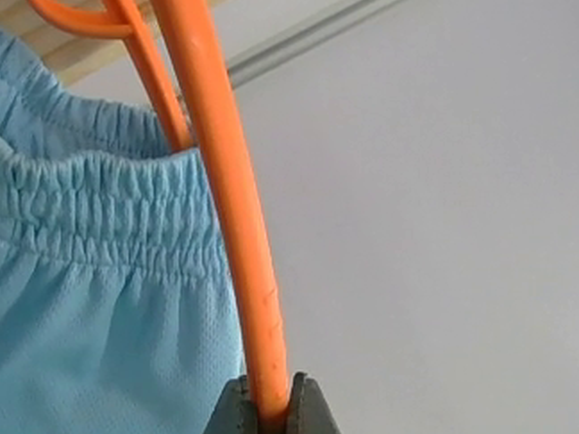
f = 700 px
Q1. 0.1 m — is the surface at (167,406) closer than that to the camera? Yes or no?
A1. No

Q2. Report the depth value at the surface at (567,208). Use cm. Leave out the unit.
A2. 88.2

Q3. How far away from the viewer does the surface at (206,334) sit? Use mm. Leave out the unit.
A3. 225

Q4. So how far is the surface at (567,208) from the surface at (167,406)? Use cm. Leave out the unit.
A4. 75.8

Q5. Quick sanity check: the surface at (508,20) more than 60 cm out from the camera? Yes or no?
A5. Yes

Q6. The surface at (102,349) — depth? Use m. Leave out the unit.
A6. 0.226

